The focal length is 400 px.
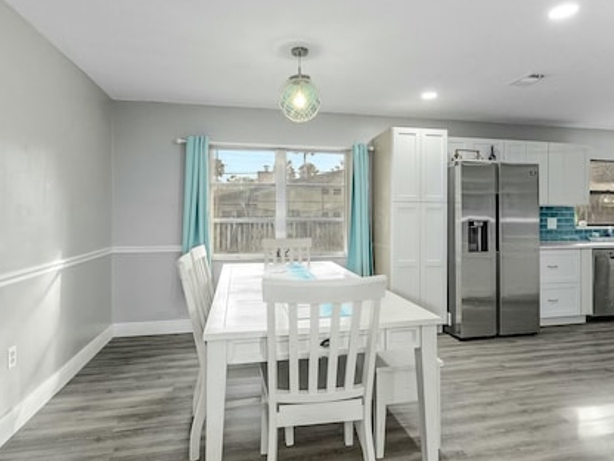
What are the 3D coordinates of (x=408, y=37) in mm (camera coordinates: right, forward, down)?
(672, 2543, -1277)

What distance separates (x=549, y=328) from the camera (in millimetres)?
4540

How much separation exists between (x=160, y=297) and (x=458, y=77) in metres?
3.63

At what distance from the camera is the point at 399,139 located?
4.13m

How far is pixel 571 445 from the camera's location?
2.21 m

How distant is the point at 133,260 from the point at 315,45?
2920 mm

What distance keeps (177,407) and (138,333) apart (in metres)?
1.80

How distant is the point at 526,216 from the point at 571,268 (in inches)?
40.1

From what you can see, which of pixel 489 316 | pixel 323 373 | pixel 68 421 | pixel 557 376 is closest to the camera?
pixel 323 373

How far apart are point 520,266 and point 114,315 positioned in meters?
4.33

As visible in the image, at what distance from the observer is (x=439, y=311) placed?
4299 millimetres

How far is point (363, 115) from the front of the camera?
4.63 m

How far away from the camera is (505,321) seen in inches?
166

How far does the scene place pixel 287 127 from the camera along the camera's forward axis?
4.43m

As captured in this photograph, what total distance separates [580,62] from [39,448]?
14.3ft

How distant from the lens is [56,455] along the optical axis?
2.19 meters

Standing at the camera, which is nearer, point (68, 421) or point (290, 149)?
point (68, 421)

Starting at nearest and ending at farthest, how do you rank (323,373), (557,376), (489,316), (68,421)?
(323,373) < (68,421) < (557,376) < (489,316)

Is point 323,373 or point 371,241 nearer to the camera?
point 323,373

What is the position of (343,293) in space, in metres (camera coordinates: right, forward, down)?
(0.14, 1.53, 0.24)

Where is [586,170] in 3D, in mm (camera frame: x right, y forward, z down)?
(3532, 4842, -761)

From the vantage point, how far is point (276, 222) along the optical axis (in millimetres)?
4568
